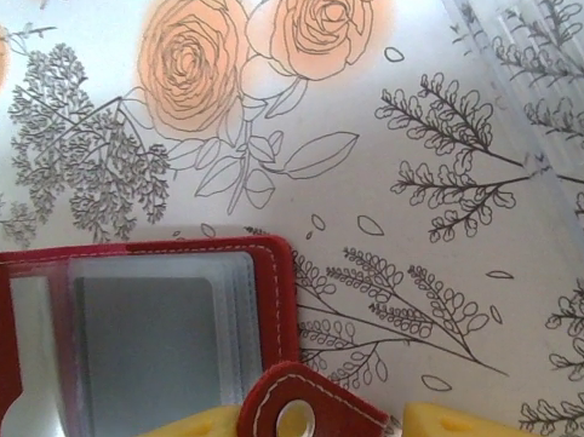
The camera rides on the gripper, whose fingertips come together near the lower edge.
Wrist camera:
[request] How far must the end effector travel sideways and vertically to aim directly at the card holder at pixel (53, 279), in mm? Format: JSON Count right and down as positive.
[reply] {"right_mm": -79, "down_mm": -4}
[request] How far ahead of the fingertips, along the gripper's axis, is the card holder at pixel (53, 279), in mm? Format: JSON
[reply] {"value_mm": 53}
